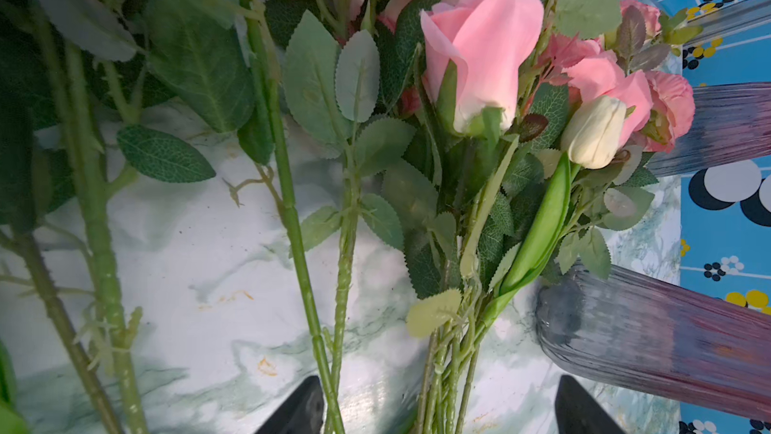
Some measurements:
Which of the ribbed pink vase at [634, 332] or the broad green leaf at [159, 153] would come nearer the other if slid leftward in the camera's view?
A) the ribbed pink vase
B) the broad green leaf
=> A
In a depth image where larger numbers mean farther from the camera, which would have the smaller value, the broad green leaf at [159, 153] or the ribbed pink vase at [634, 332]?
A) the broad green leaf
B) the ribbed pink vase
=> A
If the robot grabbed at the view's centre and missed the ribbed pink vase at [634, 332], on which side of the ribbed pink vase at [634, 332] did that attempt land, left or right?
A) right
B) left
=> B
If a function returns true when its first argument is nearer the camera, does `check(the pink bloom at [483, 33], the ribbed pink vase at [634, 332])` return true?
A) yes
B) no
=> A
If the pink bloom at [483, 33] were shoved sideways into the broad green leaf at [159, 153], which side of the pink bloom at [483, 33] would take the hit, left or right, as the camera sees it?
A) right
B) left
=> B
